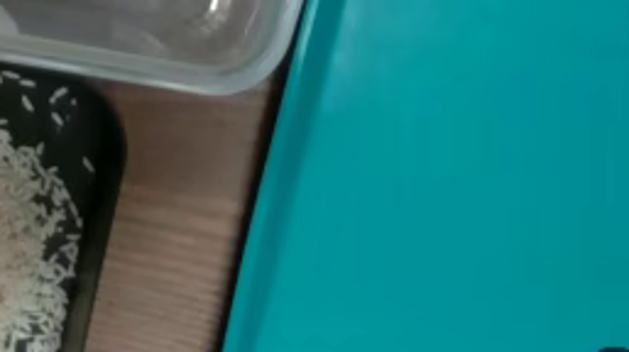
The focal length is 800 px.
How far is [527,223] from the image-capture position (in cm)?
34.6

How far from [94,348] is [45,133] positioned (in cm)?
9.3

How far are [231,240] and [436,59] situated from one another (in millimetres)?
109

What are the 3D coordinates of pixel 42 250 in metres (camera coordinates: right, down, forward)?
(-0.108, 0.030, 0.307)

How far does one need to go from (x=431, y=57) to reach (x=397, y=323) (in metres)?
0.11

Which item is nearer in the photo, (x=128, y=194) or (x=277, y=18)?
(x=277, y=18)

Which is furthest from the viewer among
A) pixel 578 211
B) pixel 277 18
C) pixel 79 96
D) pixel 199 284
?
pixel 578 211

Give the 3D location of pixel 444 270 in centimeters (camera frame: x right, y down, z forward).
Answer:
(5.2, 3.8, 34.4)

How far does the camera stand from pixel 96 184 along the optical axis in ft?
1.00

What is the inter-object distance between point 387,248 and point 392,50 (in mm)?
81

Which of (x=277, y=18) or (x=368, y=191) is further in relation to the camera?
(x=368, y=191)

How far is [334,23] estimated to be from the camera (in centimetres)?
30.9

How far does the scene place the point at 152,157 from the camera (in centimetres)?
31.0

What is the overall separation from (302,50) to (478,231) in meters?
0.11

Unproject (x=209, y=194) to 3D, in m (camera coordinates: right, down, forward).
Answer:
(-0.043, 0.007, 0.318)

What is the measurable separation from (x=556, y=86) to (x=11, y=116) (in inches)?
8.53

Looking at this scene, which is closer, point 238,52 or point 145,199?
point 238,52

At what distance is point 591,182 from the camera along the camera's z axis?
1.137 ft

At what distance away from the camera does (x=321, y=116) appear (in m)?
0.32

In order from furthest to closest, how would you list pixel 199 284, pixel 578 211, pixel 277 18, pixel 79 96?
pixel 578 211 → pixel 199 284 → pixel 79 96 → pixel 277 18

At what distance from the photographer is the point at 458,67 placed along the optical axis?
0.32 metres

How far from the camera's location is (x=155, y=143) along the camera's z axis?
30.9cm

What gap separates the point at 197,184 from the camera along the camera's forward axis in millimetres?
317
